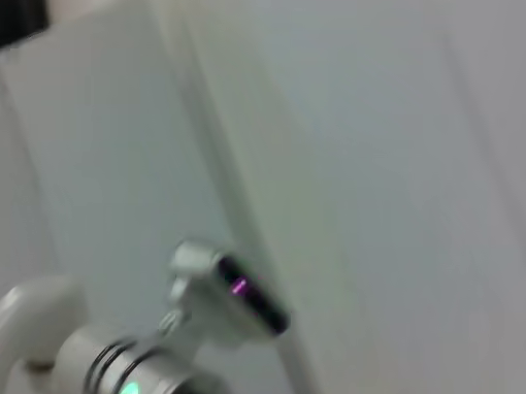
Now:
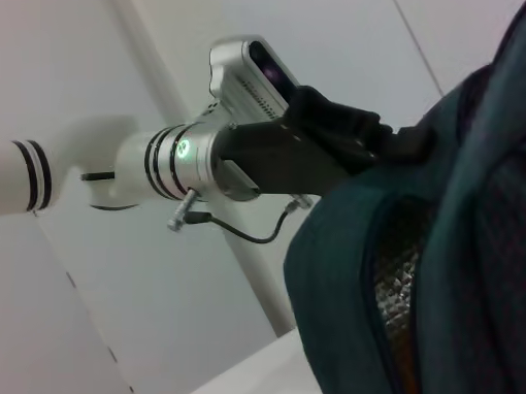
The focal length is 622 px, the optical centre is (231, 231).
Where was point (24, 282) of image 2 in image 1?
out of view
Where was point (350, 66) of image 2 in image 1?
[455, 277]
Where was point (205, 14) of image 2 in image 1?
[289, 170]
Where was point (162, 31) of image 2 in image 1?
[245, 171]
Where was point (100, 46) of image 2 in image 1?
[181, 176]
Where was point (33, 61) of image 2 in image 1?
[111, 186]
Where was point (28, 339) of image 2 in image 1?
out of view
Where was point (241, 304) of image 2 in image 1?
out of view
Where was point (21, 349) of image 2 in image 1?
out of view
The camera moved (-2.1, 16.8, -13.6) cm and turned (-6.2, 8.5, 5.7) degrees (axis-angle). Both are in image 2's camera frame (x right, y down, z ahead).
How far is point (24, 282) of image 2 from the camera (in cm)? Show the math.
Match in image 1: out of view, so can't triangulate
Depth by eye ≈ 133.5 cm
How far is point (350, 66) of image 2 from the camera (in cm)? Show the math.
Match in image 1: (455, 277)
Lens distortion: small
Without the rotation = (455, 277) rotated by (6.2, -8.5, -5.7) degrees = (355, 192)
Parallax in y = 192 − 66 = 126 px
Pixels from centre = 192 − 231 = -39 px
Depth = (focal length × move down − pixels from centre × move ahead) ÷ parallax = (622 × 16.8 − (-39) × (-13.6)) ÷ 126 = (10449.6 − 530.4) ÷ 126 = 9919.2 ÷ 126 = 78.7 cm
